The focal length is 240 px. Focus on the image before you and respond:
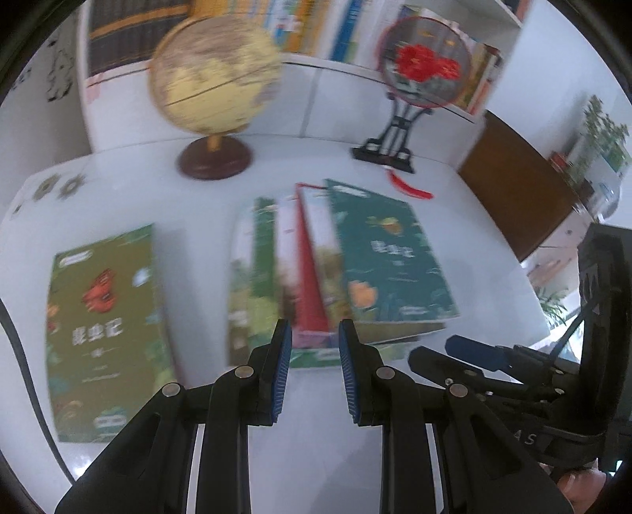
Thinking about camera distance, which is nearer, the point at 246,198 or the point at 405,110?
the point at 246,198

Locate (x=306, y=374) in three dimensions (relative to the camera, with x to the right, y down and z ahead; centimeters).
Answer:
(-0.7, 10.8, 22.0)

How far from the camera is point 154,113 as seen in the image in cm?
34.0

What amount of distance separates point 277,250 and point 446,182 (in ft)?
1.73

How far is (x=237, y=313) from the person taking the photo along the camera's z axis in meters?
0.24

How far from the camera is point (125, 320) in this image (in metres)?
0.18

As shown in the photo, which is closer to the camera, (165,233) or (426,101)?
(165,233)

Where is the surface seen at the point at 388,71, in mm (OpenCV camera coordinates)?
(141, -360, 334)

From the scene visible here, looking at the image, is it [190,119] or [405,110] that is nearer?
[190,119]

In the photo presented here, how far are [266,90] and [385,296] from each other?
0.30 meters

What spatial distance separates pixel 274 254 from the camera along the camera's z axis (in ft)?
0.90

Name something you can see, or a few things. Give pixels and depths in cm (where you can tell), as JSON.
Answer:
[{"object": "white table", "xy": [316, 454], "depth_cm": 17.3}, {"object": "bookshelf", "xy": [316, 27]}, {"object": "red butterfly", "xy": [100, 296]}, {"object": "black stand", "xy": [397, 134], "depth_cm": 44.8}, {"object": "brown cabinet", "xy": [513, 186], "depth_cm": 45.5}]

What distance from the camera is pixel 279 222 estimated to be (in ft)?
0.99

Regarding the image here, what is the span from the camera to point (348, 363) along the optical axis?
0.09m

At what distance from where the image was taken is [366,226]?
31.9 cm

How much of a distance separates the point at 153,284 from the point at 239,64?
0.854 ft

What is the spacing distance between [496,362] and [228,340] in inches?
9.32

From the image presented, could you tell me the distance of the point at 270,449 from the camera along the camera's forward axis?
16.9 centimetres
